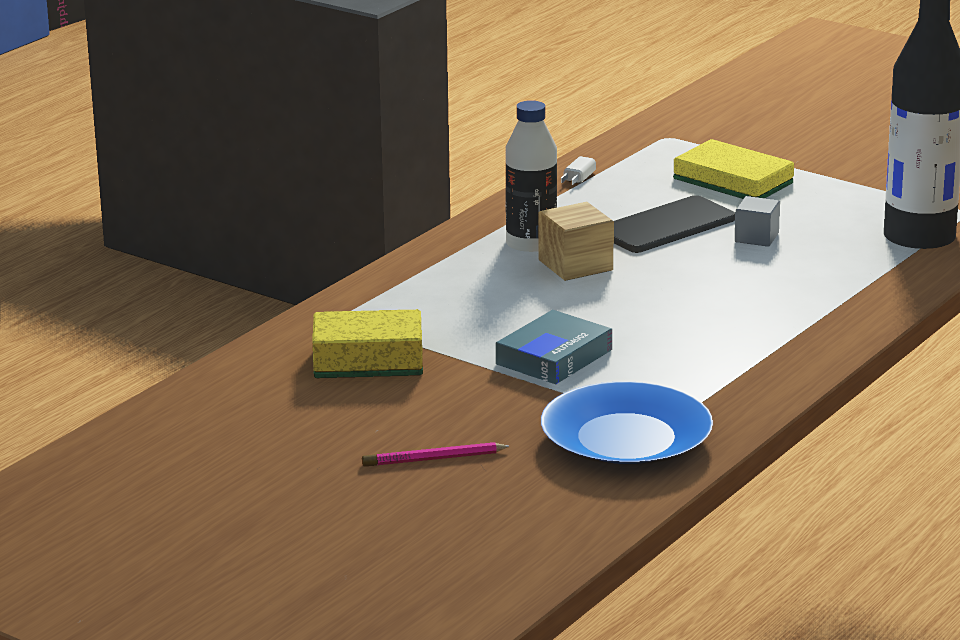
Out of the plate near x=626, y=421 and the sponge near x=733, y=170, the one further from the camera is the sponge.
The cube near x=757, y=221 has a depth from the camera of two hundred seventy-one centimetres.
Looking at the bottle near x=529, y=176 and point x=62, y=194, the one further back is point x=62, y=194.
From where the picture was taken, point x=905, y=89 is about two hundred sixty-five centimetres away.
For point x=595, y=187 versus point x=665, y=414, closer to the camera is point x=665, y=414.
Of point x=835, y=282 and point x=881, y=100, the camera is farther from point x=881, y=100.
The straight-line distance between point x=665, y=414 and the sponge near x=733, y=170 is fifty-five centimetres.
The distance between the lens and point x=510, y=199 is two hundred seventy centimetres.
